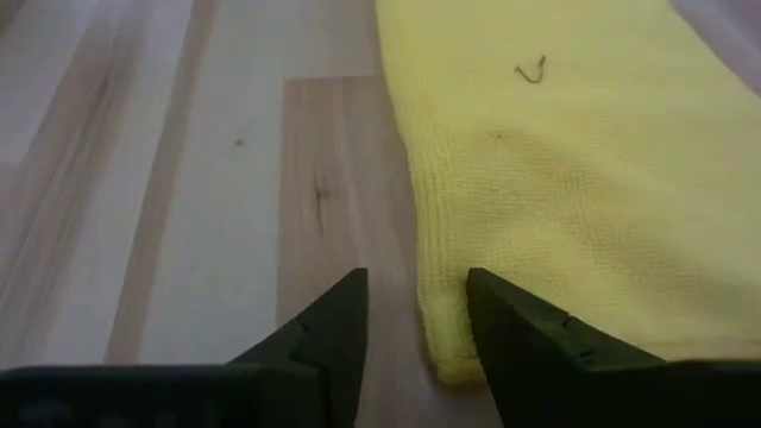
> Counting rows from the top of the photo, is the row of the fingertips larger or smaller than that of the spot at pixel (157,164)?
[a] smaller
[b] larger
[b] larger
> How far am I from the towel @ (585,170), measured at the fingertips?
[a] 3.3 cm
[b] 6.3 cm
[b] 6.3 cm
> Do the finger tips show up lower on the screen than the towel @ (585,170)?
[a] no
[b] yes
[b] yes
